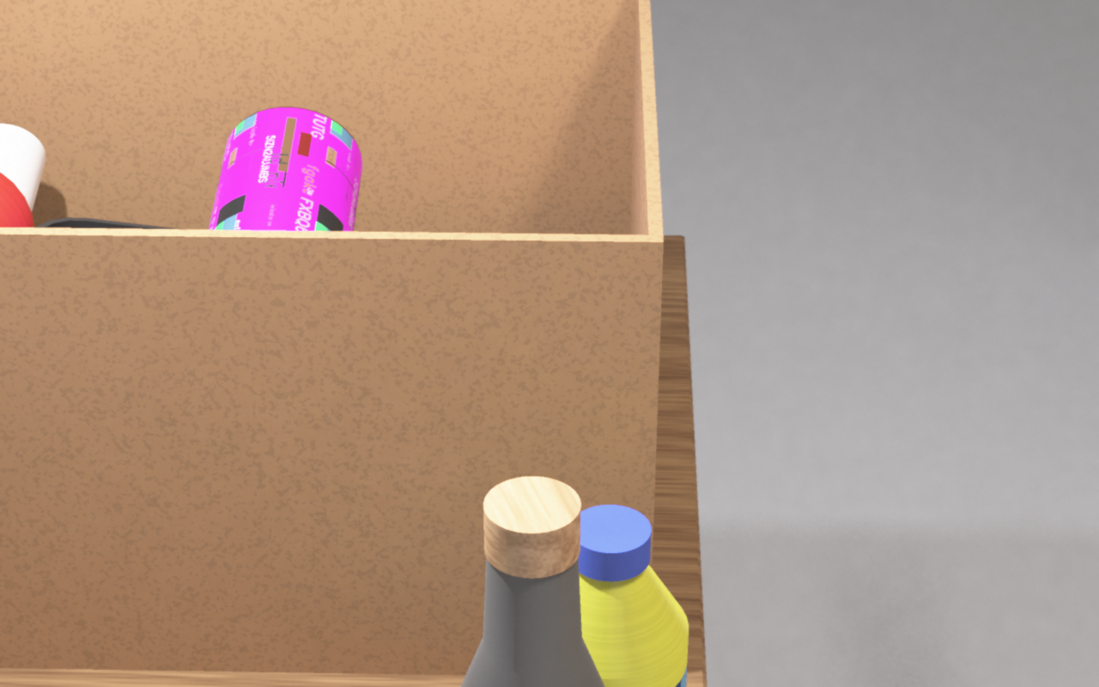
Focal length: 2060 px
Prompt: How far do you reckon pixel (781, 48) is from the bottle at (628, 604) (m)? Answer in JSON.
Response: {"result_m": 2.83}

Prompt: Verify: pixel (781, 48) has smaller depth from the camera than the bottle at (628, 604). Answer in JSON.
Response: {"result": false}

Prompt: Is pixel (1074, 25) or is pixel (673, 203) the farther one from the camera? Answer in JSON.
Response: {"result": "pixel (1074, 25)"}

Prompt: Looking at this photo, is pixel (869, 660) or pixel (885, 300) farther from where the picture was taken? Answer in JSON.
Response: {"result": "pixel (885, 300)"}

Prompt: Please estimate how far pixel (673, 203) lies from pixel (184, 640). Give it in m. Answer in JSON.
Response: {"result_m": 2.14}

Prompt: what is distance of pixel (868, 476) to the camera
Give it in m. Answer in JSON.
Response: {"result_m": 2.41}

